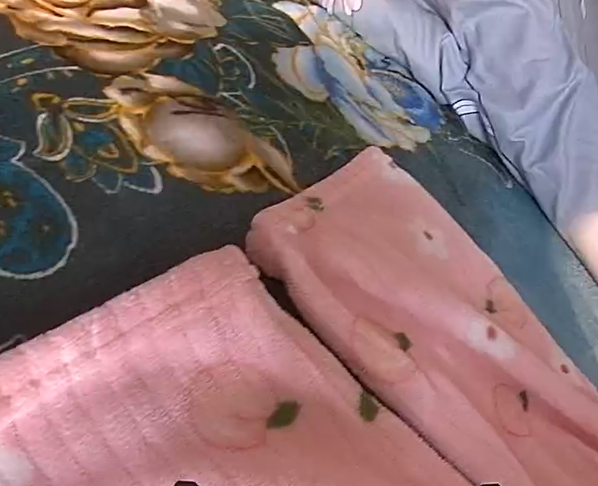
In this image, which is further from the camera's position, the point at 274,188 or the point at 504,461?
the point at 274,188

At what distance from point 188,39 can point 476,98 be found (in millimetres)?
275

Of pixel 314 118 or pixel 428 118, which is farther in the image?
pixel 428 118

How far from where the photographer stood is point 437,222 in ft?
1.125

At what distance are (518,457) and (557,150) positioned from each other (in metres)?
0.311

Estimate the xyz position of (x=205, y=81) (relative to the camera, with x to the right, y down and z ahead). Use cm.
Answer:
(-6.3, -11.1, 33.3)

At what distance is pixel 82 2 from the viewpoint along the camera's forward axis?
1.025 ft

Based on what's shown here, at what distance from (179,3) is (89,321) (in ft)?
0.977

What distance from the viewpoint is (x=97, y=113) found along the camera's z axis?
0.265m

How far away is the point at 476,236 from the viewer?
1.290 ft

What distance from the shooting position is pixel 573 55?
1.412 ft

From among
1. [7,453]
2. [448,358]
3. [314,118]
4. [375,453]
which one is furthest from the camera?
[314,118]

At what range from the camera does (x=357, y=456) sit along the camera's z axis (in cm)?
20.0

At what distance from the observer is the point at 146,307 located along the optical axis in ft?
0.602

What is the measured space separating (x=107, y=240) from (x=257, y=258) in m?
0.070

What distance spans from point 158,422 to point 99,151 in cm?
14.8

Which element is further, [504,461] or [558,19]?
[558,19]

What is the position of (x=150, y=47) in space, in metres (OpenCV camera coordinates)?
(-0.100, -0.137, 0.323)

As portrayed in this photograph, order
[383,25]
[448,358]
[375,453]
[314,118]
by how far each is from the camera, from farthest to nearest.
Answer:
[383,25], [314,118], [448,358], [375,453]

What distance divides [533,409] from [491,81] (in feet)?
1.043

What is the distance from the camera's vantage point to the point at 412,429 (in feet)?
0.753

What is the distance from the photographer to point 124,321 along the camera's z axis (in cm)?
17.8

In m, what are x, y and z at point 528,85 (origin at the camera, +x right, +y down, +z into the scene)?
(0.210, -0.158, 0.439)
